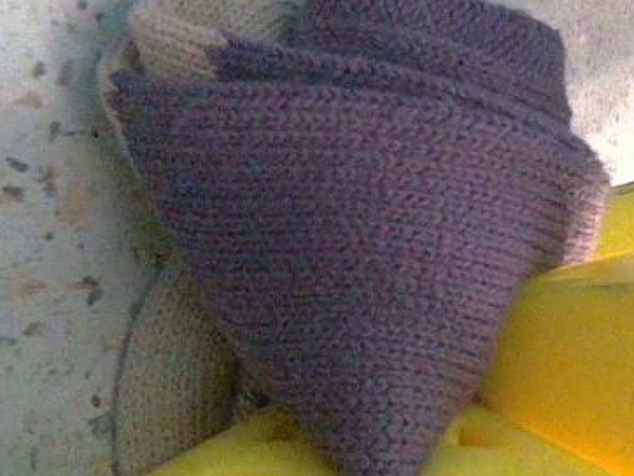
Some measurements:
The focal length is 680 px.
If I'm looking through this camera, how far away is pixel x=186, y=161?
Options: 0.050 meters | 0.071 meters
0.071 meters

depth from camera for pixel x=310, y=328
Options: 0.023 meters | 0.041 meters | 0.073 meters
0.073 meters

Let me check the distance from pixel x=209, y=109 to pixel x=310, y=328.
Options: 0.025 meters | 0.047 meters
0.025 meters

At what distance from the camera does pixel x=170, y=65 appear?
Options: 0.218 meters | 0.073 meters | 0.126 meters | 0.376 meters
0.073 meters

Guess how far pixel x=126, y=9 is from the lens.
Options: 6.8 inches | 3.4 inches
3.4 inches

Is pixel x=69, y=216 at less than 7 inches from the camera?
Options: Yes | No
Yes

